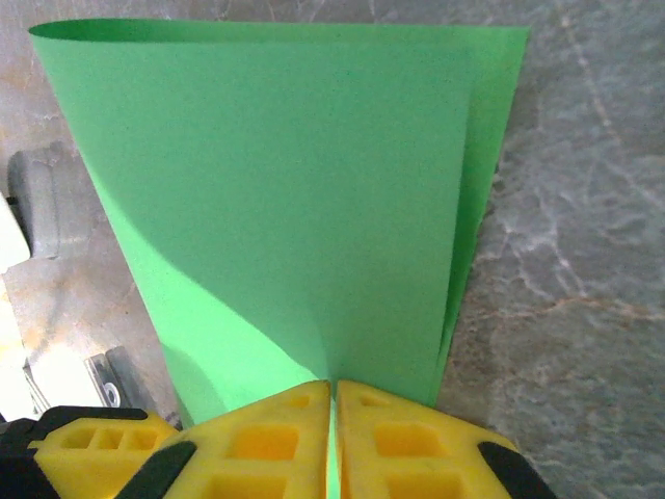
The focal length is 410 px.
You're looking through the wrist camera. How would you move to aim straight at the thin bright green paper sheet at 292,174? Left by 9 millimeters; up by 51 millimeters.
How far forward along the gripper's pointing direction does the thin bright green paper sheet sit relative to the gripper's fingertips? 6 millimeters.
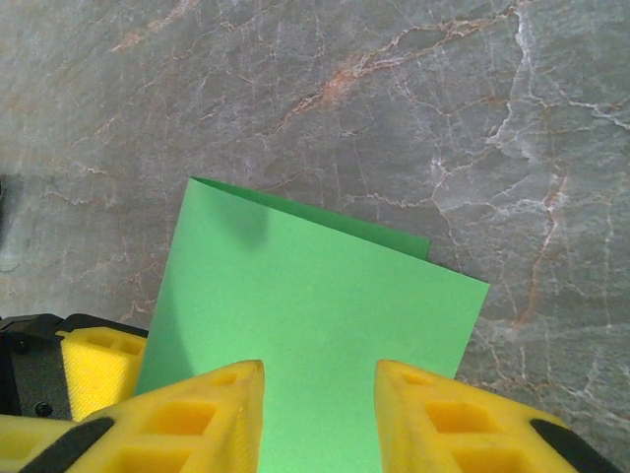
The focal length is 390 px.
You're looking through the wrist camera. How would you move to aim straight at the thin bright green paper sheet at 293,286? Left by 8 millimeters; up by 3 millimeters.
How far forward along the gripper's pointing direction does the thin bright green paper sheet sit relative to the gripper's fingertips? 35 millimeters.
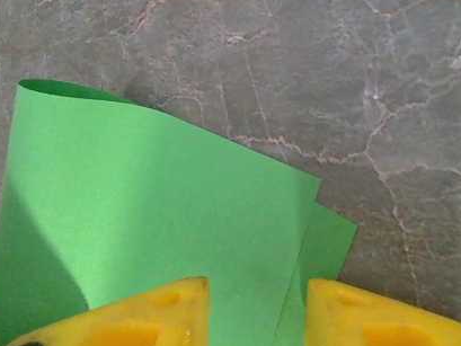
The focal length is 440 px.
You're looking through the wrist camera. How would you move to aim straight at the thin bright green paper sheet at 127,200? Left by 36 millimeters; up by 4 millimeters.
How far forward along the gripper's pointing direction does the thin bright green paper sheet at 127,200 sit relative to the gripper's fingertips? 30 millimeters.
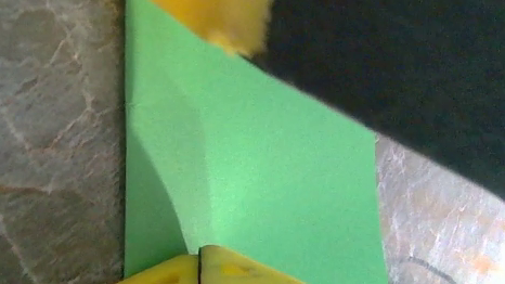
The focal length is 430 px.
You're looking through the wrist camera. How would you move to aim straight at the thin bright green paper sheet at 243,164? Right by 9 millimeters; up by 17 millimeters.
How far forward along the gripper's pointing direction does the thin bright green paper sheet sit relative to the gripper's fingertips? 17 millimeters.
